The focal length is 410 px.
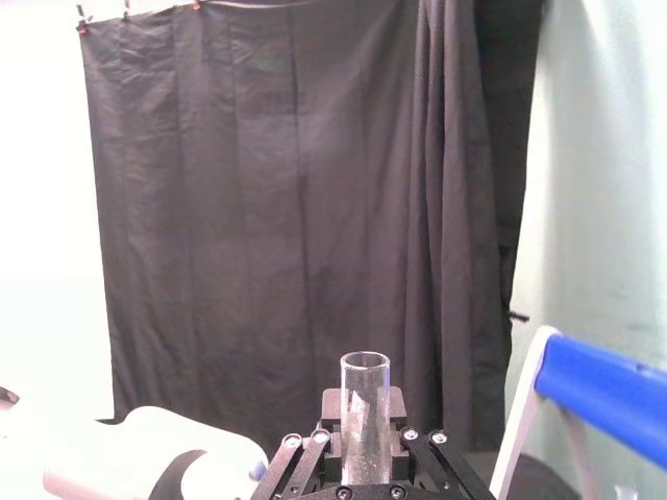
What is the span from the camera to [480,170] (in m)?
0.890

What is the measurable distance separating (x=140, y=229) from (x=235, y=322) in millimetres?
439

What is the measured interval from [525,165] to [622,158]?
9.82 inches

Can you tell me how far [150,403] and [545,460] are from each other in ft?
4.040

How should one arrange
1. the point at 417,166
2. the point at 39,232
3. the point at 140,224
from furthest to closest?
the point at 39,232, the point at 140,224, the point at 417,166

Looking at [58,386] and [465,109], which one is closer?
[465,109]

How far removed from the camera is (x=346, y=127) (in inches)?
46.75

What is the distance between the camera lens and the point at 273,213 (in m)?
1.233

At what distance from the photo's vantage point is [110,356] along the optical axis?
136.9 cm

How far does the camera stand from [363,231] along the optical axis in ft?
3.913

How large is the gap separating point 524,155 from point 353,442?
1.123m

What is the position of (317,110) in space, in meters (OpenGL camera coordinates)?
(-0.059, 0.428, -1.202)

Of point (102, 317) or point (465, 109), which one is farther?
point (102, 317)

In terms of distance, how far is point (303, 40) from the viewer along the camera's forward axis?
3.974 ft

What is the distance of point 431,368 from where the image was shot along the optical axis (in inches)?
39.42

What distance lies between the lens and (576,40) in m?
1.013

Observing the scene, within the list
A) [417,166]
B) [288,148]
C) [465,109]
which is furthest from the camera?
[288,148]

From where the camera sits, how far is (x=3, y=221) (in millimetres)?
1461

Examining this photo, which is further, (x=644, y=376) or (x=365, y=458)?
(x=644, y=376)

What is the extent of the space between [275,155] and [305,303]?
0.451 meters

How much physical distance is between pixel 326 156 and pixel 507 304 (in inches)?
25.68

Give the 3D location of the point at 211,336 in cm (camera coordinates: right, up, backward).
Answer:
(-39.7, -25.3, -128.7)

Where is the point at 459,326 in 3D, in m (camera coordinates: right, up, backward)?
(0.257, -0.148, -0.867)
